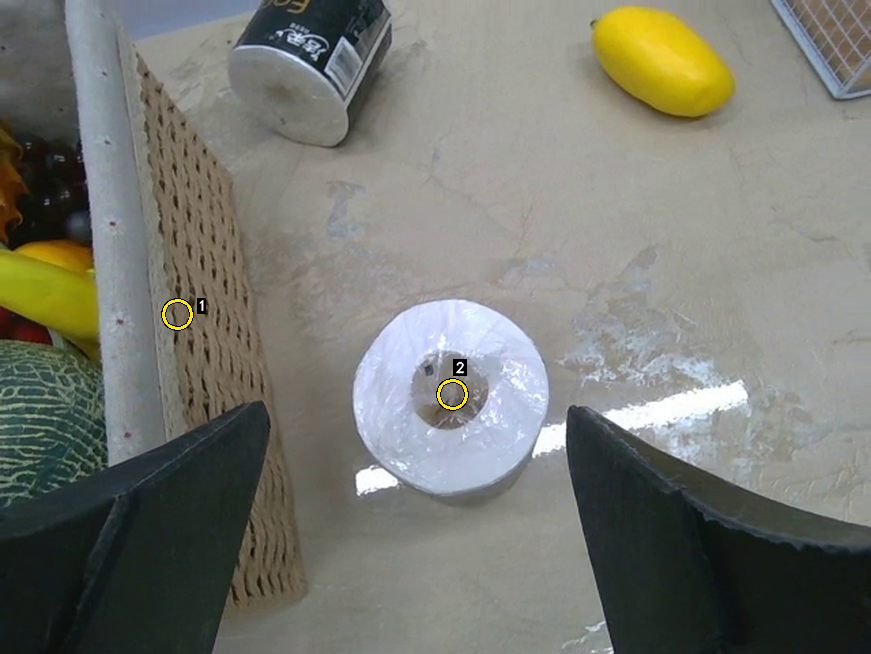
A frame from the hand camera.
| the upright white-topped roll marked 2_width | 9.6 cm. |
